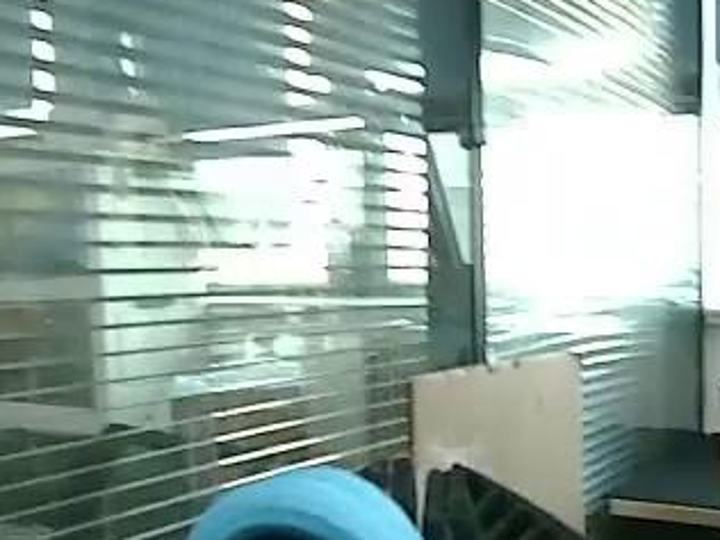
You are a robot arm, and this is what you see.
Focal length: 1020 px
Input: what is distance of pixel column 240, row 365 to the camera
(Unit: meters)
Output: Around 1.039 m.
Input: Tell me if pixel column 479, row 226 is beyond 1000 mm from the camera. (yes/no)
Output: Yes.
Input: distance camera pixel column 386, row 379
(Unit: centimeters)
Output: Around 123.8 cm.
